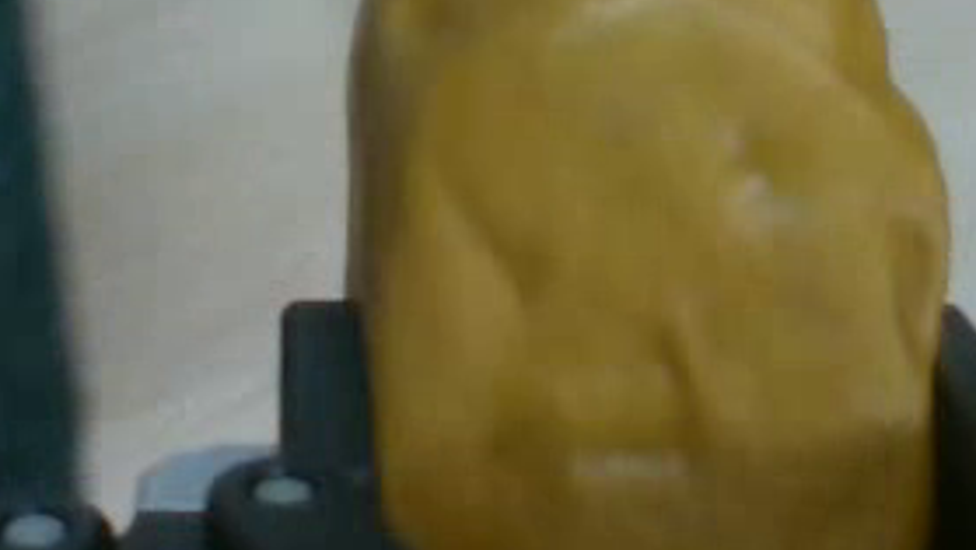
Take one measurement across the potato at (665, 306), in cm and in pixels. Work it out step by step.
Real span ≈ 4.2 cm
Endpoints: (362, 306), (942, 306)
Apparent span = 942 − 362 = 580 px
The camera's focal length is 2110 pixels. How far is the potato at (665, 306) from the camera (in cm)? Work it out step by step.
Distance from the camera = focal length × real span / apparent span = 2110 × 4.2 / 580 = 15.3 cm
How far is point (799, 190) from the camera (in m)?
0.153
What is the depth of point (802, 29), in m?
0.162
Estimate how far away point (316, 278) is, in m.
0.358
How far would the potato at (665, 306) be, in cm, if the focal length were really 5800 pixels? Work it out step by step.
Distance from the camera = focal length × real span / apparent span = 5800 × 4.2 / 580 = 42.0 cm
